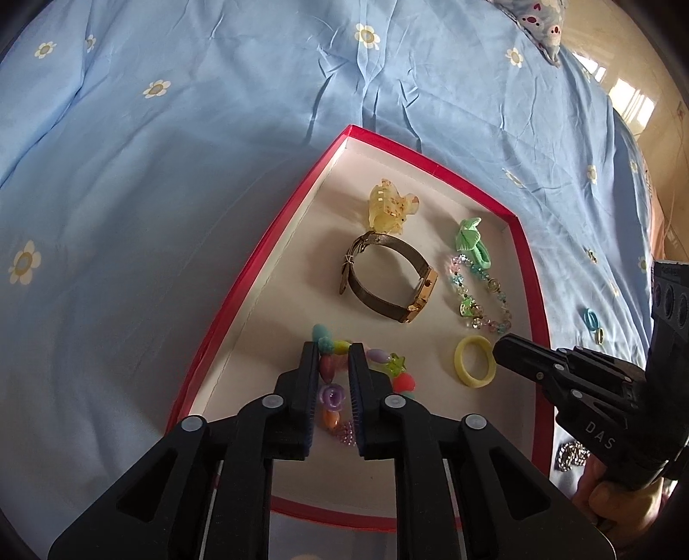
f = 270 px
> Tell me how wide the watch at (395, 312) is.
roughly 5.5 cm
